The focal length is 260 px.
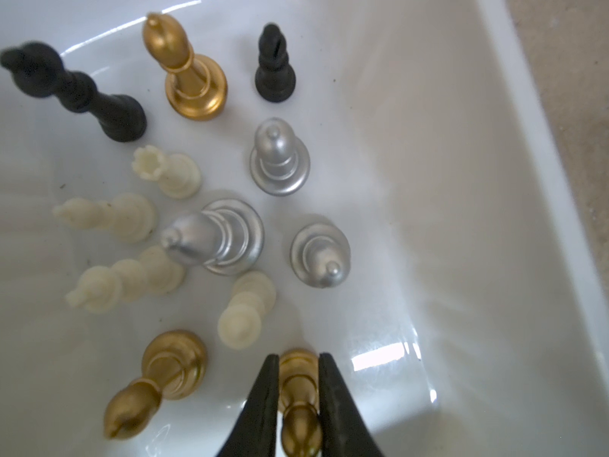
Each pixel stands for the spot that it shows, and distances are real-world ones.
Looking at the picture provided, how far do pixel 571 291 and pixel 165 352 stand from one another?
0.411 feet

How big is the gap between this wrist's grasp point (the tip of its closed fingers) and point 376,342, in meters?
0.04

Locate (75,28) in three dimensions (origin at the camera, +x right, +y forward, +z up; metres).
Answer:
(-0.094, 0.102, 0.077)

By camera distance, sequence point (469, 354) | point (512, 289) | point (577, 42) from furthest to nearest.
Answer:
point (577, 42) → point (469, 354) → point (512, 289)

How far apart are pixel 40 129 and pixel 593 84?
254 millimetres

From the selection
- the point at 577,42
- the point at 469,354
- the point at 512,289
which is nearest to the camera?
the point at 512,289

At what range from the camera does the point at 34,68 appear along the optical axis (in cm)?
6.9

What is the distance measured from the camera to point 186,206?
0.11 m

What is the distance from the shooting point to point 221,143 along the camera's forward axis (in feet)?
0.37

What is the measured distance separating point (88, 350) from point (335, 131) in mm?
136

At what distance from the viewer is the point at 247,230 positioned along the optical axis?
0.329ft

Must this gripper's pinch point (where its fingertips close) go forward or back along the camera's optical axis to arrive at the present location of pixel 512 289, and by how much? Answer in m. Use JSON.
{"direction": "back", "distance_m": 0.026}

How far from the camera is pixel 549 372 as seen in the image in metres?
0.07

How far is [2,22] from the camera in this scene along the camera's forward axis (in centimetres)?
8.9

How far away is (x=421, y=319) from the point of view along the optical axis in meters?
0.12

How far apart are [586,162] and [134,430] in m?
0.21

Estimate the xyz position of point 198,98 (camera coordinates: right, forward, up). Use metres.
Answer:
(-0.043, 0.101, 0.049)

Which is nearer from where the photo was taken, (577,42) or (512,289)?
(512,289)

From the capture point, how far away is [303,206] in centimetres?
11.4

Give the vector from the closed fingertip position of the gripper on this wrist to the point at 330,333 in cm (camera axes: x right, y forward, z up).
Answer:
(1.3, 1.9, 0.5)

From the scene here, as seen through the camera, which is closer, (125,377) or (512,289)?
(512,289)

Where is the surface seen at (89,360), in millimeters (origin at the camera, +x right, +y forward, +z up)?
(-88, 105, -50)

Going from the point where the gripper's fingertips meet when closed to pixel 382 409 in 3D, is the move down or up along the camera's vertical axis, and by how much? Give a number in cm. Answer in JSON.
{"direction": "down", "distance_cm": 2.7}

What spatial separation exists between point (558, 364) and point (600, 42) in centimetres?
15.3

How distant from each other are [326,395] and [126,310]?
0.305 feet

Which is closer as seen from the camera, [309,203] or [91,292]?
[91,292]

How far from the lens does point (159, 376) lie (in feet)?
0.30
